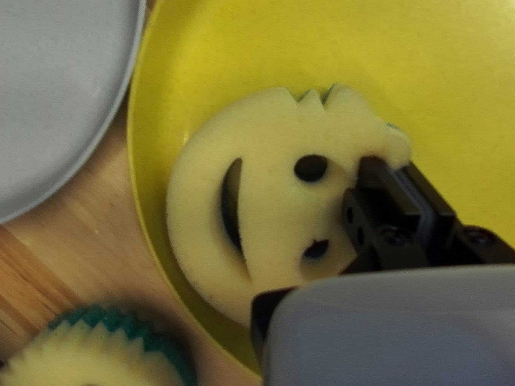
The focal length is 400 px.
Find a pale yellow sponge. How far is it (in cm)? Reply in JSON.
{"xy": [271, 197], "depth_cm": 16.2}
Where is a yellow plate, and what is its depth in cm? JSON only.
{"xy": [283, 30], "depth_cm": 18.1}
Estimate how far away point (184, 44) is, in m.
0.184
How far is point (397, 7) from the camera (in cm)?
17.3
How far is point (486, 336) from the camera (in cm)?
6.6
